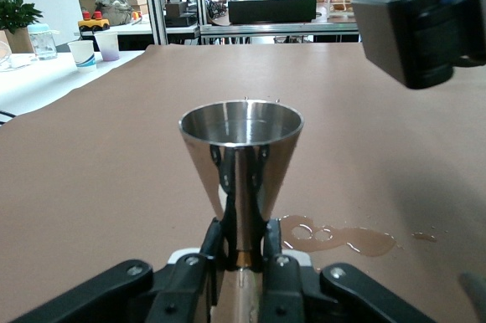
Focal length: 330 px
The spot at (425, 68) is 7.1 in above the work surface.
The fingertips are 3.8 in off the work surface.
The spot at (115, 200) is 0.0 in above the work surface.
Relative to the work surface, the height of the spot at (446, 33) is 7.7 in.
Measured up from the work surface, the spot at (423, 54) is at 7.3 in.
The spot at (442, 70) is 7.0 in above the work surface.
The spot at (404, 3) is 8.2 in above the work surface.
